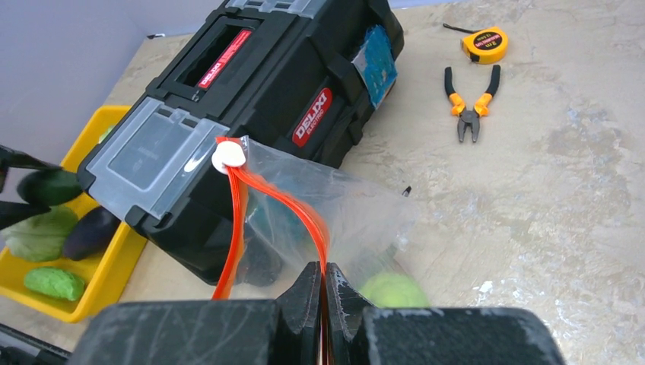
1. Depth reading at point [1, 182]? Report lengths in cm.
42.1cm
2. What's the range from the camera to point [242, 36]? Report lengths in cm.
37.4cm
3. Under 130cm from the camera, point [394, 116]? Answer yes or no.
Yes
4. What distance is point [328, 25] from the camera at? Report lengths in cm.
35.8cm
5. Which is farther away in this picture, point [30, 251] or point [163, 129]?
Point [30, 251]
